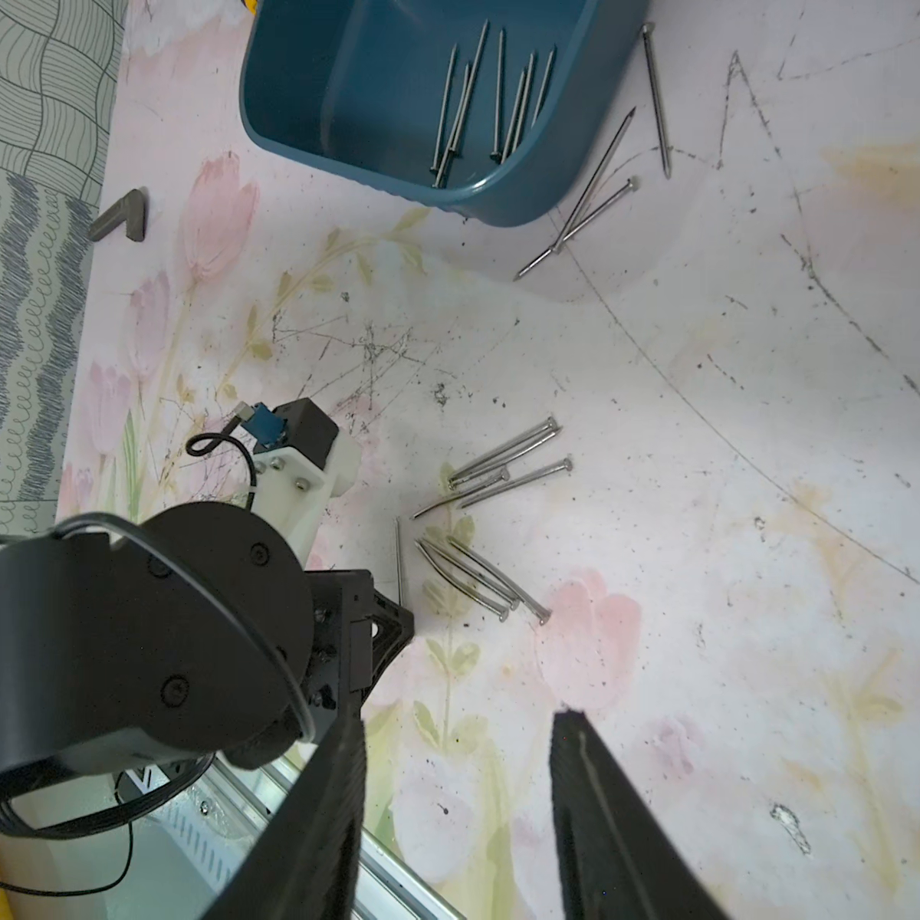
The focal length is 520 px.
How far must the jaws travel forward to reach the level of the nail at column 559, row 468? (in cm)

17.8 cm.

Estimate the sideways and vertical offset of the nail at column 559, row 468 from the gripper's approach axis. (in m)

Right by 0.055 m, then down by 0.042 m.

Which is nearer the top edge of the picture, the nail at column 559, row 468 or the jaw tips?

The nail at column 559, row 468.

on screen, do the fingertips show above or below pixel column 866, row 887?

Above.

